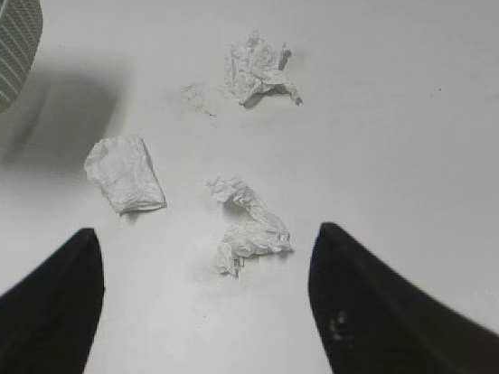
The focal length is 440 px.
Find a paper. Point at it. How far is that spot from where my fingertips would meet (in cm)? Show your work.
Where the fingertips would meet: pixel (207, 262), depth ≈ 12.1 cm
Paper: pixel (117, 163), depth ≈ 39.6 cm
Ahead = object depth - fingertip depth = 39.6 - 12.1 = 27.5 cm
Right of the fingertips ≈ -8.2 cm
Down from the fingertips ≈ -3.1 cm
Straight-line distance = √(ahead² + right² + down²) = √(27.5² + (-8.2)² + (-3.1)²) = 28.9 cm
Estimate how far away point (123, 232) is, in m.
0.383
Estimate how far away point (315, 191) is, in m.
0.369
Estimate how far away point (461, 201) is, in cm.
34.1
